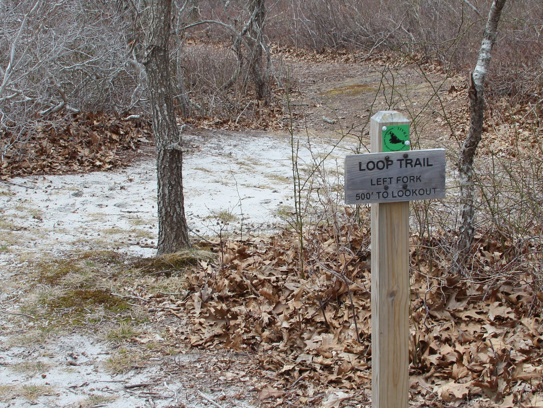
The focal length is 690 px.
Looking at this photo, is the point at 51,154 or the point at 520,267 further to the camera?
the point at 51,154

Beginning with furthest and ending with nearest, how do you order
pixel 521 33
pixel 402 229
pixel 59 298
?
pixel 521 33 > pixel 59 298 > pixel 402 229

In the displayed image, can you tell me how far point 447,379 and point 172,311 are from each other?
7.03ft

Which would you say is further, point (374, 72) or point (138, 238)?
point (374, 72)

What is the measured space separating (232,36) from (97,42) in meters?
4.36

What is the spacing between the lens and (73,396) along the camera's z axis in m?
3.94

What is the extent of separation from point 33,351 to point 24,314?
0.62m

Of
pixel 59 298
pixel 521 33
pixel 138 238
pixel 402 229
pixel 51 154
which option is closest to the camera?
pixel 402 229

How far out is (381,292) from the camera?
125 inches

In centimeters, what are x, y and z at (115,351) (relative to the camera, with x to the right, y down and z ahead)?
(-102, 96, 449)

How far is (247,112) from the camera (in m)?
13.7

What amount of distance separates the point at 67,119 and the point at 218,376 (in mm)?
7276

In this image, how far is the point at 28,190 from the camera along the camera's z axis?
834 cm

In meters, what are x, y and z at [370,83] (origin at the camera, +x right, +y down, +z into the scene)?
(2.28, -2.76, 15.81)

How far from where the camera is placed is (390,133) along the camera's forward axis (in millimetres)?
3035

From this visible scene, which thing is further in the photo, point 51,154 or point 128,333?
point 51,154

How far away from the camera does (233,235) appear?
6.59 m

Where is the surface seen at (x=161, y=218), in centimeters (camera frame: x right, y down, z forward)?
(-94, 12, 584)

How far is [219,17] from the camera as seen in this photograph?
20.0 metres

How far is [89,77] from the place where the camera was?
10913 mm

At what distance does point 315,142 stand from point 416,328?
763cm

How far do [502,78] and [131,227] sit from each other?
25.6ft

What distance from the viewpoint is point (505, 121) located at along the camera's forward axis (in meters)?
11.2
